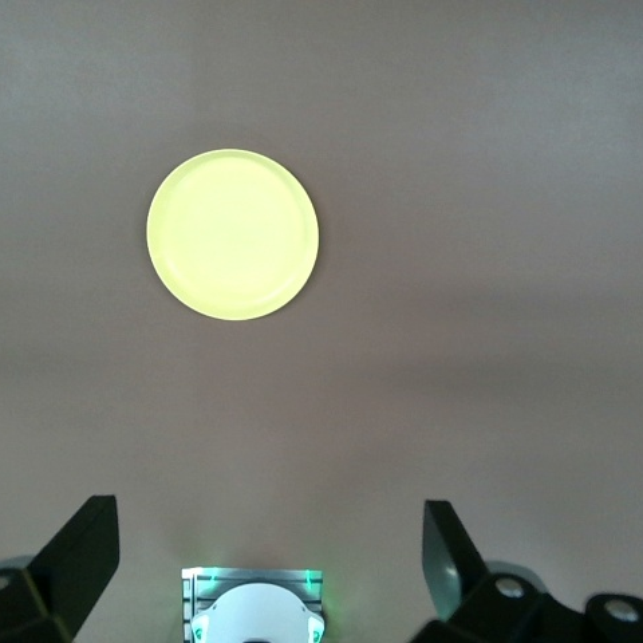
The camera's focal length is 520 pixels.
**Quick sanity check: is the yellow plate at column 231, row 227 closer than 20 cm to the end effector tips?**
no

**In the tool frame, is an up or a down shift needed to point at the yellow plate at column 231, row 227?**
up

